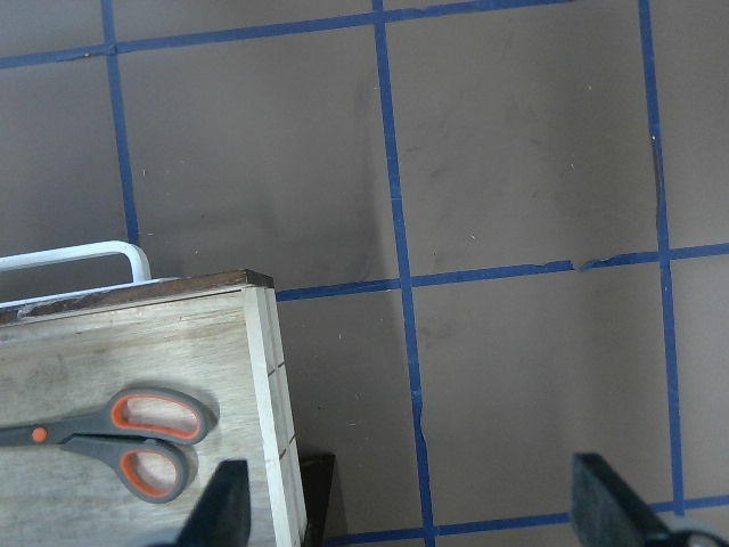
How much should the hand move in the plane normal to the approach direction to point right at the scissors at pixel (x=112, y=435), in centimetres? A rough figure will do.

Left: 19 cm / down: 8 cm.

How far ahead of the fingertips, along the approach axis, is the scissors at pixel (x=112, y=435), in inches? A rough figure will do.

About 8 in.

